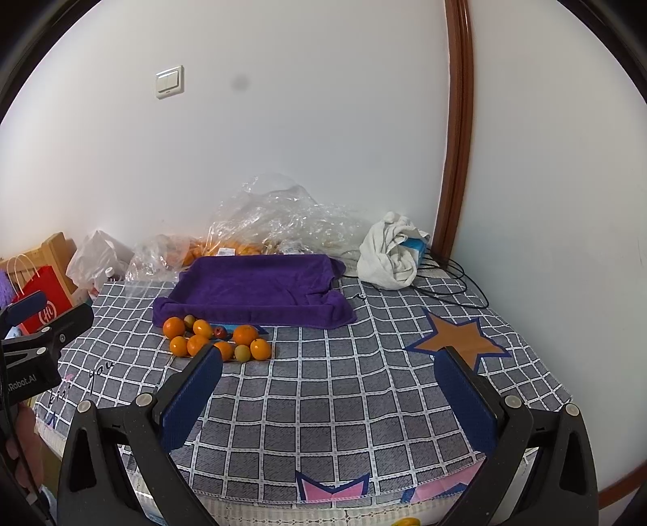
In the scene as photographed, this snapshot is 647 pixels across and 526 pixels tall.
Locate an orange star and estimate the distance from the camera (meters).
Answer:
(457,338), 0.390 meters

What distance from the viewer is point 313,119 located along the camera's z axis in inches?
21.90

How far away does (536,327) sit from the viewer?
0.371 metres

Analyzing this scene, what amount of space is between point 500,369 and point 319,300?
359 mm

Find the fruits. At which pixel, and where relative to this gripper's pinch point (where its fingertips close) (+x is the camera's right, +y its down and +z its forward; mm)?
(220,331), offset (-181, 58, 255)

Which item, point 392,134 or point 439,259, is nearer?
point 392,134

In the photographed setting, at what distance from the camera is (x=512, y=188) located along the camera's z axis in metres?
0.423

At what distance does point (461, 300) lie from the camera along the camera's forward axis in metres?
0.498

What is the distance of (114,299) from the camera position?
44.7 centimetres

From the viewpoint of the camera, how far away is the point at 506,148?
1.357ft

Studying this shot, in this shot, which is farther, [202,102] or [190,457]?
[202,102]

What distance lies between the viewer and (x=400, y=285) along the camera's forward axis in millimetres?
510

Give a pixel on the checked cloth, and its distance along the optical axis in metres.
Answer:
(344, 404), 0.289 metres

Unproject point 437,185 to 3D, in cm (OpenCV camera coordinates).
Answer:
(33.6, -27.5, 67.6)

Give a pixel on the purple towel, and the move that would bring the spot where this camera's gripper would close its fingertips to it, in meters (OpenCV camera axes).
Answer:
(254,287), offset (-0.159, -0.011, 0.396)

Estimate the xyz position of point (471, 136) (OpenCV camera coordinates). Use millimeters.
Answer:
(401, -387, 531)

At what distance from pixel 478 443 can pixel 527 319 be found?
0.507 m

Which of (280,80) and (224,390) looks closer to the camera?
(224,390)

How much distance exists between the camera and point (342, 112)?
54.9 cm

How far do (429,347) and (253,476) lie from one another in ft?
1.054

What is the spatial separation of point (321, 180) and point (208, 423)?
0.614 metres
